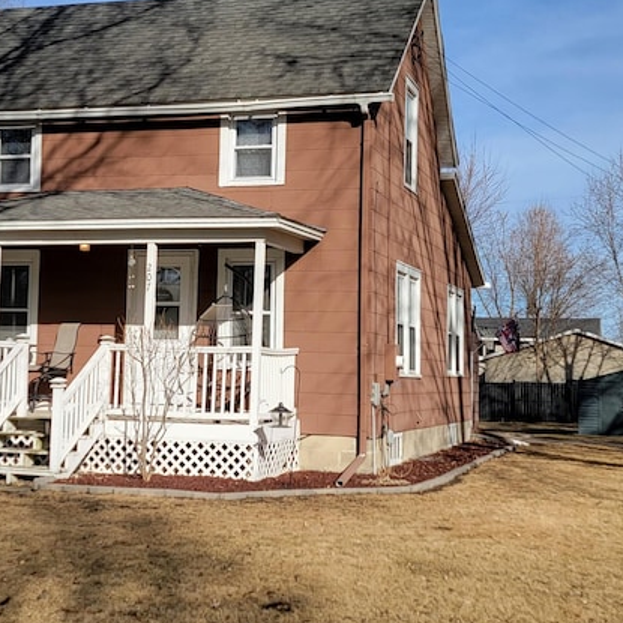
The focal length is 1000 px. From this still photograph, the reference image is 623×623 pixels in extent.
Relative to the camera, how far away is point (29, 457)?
1151 cm

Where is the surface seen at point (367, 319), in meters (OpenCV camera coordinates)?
(0.72, 0.09, 13.12)

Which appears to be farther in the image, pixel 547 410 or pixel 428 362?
pixel 547 410

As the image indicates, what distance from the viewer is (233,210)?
476 inches

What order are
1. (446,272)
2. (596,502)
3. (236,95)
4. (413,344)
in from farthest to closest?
(446,272)
(413,344)
(236,95)
(596,502)

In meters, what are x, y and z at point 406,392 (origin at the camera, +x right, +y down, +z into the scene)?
(1.40, 1.20, 15.21)

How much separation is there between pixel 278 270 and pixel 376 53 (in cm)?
333

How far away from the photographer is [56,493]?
10.5 meters

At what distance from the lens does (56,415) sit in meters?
11.2

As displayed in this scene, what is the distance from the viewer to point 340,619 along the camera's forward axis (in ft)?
19.9

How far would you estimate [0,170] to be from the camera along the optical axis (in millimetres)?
14770

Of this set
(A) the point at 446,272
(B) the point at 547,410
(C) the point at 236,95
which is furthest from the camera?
(B) the point at 547,410

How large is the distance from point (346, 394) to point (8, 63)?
7796mm

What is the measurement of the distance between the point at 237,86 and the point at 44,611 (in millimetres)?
9195

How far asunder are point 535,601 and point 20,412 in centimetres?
763

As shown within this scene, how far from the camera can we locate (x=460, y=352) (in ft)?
65.7

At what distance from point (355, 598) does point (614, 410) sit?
870 inches

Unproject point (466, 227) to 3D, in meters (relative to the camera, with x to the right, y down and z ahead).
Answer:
(3.00, -1.64, 19.73)

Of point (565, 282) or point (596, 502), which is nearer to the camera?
point (596, 502)

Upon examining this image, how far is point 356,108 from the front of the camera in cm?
1307

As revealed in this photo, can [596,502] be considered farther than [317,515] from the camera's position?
Yes

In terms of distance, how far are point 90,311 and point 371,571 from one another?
7.83 m

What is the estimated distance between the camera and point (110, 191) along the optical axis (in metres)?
14.1
